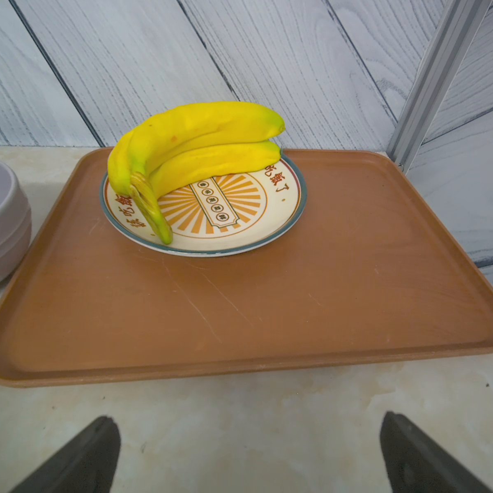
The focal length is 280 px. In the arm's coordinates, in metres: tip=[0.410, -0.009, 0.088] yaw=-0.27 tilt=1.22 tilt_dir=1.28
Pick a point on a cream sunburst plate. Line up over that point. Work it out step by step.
Cream sunburst plate: pixel (228, 214)
Where the gripper would land: (243, 465)
Error right in the picture ~ -0.022 m
Error up in the picture ~ 0.188 m
Picture right, in the arm's axes = (cos(yaw), sin(yaw)) = (cos(-0.27), sin(-0.27)) = (0.964, -0.267)
Picture up, in the arm's axes = (-sin(yaw), cos(yaw)) = (0.267, 0.964)
Move = error right * picture right + error up * picture up = -0.022 * (0.964, -0.267) + 0.188 * (0.267, 0.964) = (0.029, 0.187) m
Goal = tip + move = (0.410, -0.009) + (0.029, 0.187) = (0.439, 0.178) m
Distance to move = sqrt(0.029**2 + 0.187**2) = 0.189 m
Lined up to begin with (within 0.02 m)? 0.189 >= 0.02, so no
